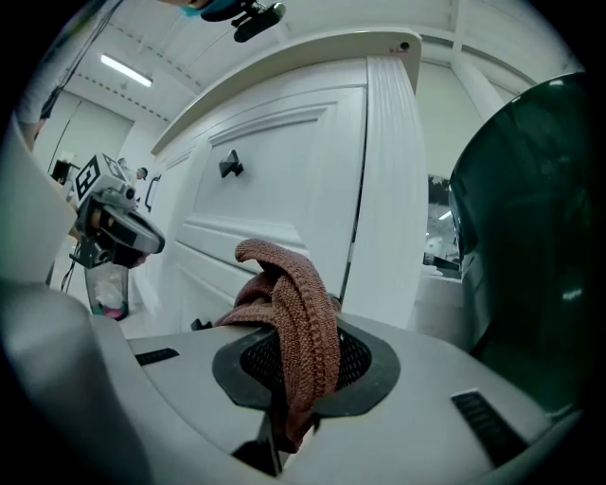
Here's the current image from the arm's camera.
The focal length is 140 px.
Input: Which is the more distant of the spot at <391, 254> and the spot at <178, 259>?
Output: The spot at <178, 259>.
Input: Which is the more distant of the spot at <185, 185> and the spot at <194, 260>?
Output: The spot at <185, 185>.
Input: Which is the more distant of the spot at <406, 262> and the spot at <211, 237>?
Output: The spot at <211, 237>.
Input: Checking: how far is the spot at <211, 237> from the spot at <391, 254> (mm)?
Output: 188 mm.
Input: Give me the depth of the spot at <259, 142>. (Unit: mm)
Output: 154 mm.
